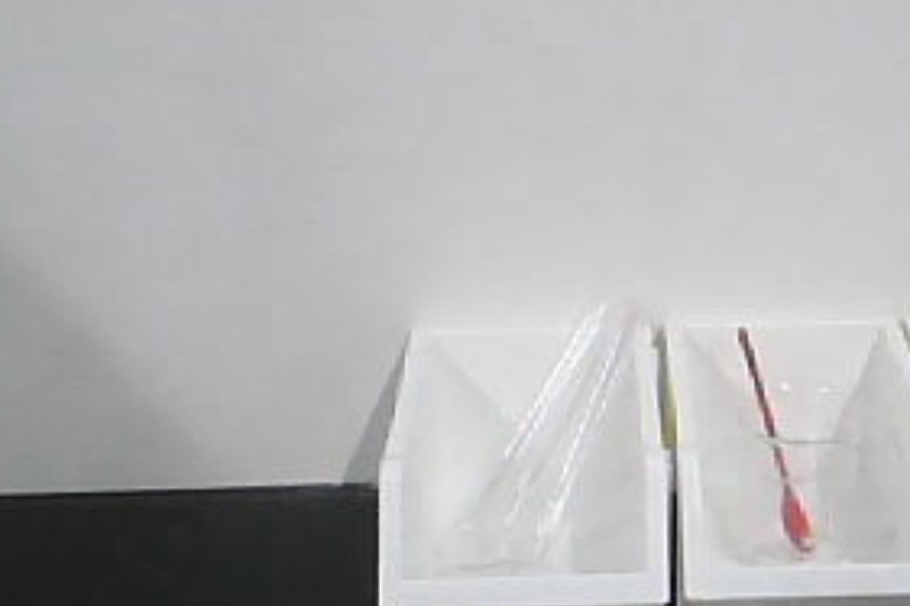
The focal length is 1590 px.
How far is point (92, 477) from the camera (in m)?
1.058
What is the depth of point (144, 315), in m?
1.014
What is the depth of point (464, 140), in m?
0.977
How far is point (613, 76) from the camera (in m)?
0.971
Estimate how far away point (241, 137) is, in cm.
96.5
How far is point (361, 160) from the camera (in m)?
0.974
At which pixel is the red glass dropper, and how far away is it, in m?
(795, 510), 0.985 m
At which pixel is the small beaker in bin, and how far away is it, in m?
(801, 477), 0.994 m
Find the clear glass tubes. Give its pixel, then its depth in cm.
(539, 426), 103.0 cm
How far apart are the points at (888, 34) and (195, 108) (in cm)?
42.1
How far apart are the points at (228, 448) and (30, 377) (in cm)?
13.2
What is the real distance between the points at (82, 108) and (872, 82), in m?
0.480
